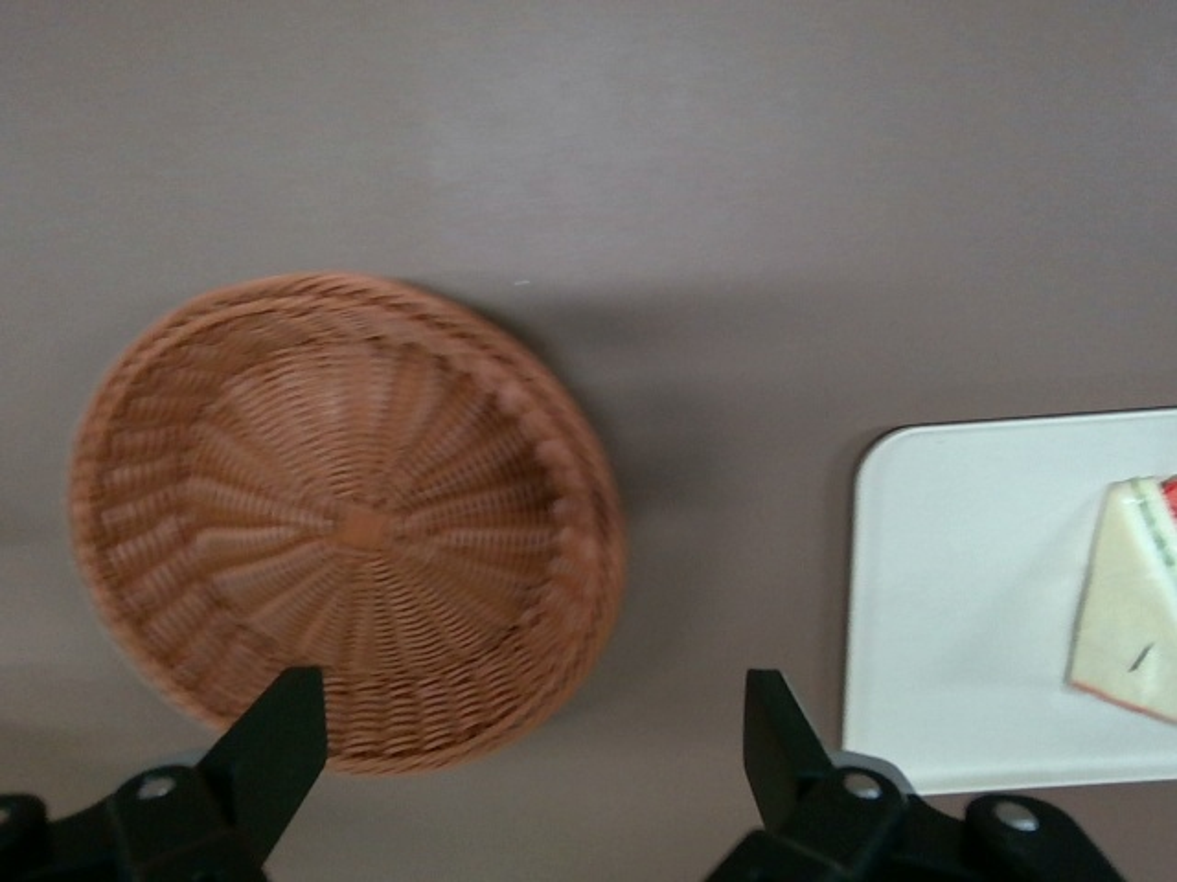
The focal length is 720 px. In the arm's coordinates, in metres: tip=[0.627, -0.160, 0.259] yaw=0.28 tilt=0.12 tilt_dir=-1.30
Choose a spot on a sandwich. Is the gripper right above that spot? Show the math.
Sandwich: pixel (1126, 616)
Where the gripper would land: (567, 439)
Error right in the image ≈ 0.332 m
Error up in the image ≈ -0.125 m
Image right, in the arm's axes = (cos(yaw), sin(yaw)) = (cos(0.28), sin(0.28)) = (0.961, 0.276)
Image up, in the arm's axes = (-sin(yaw), cos(yaw)) = (-0.276, 0.961)
Move = error right * image right + error up * image up = 0.332 * (0.961, 0.276) + (-0.125) * (-0.276, 0.961) = (0.354, -0.028) m
Goal = tip + move = (0.627, -0.160) + (0.354, -0.028) = (0.981, -0.188) m
Distance to move = sqrt(0.354^2 + (-0.028)^2) = 0.355 m
Lined up (within 0.02 m)? 0.355 >= 0.02, so no
